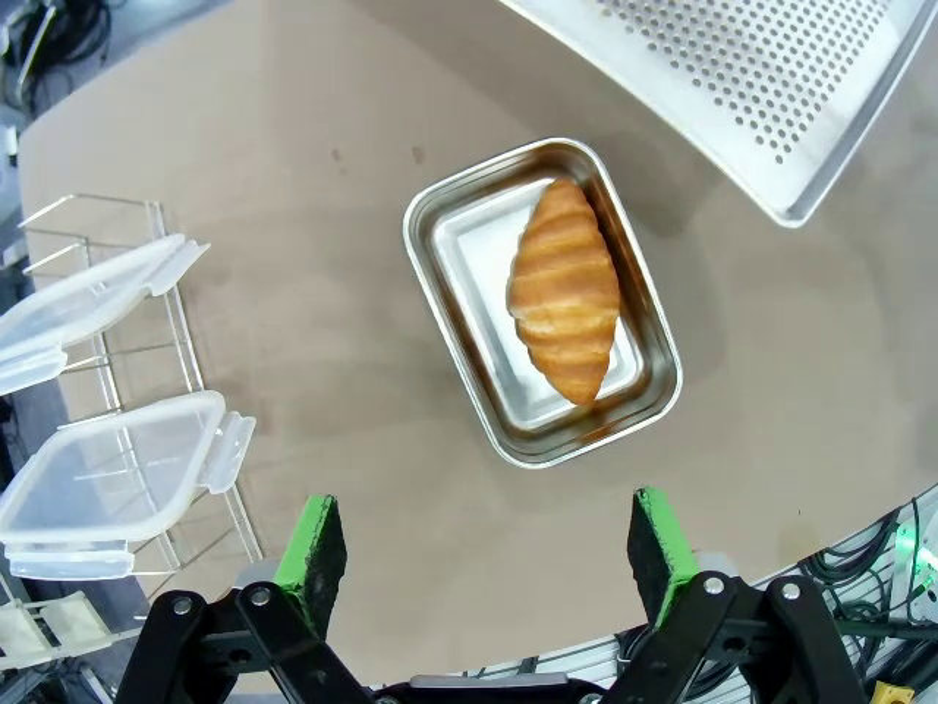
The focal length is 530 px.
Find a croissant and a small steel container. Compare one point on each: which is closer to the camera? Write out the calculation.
Croissant: pixel (564, 282), depth ≈ 31.8 cm
Small steel container: pixel (463, 226), depth ≈ 35.6 cm
Depths: 31.8 < 35.6
Closer to the camera: croissant
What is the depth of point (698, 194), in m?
0.350
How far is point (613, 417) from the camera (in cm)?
34.8
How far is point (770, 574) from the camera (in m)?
0.388
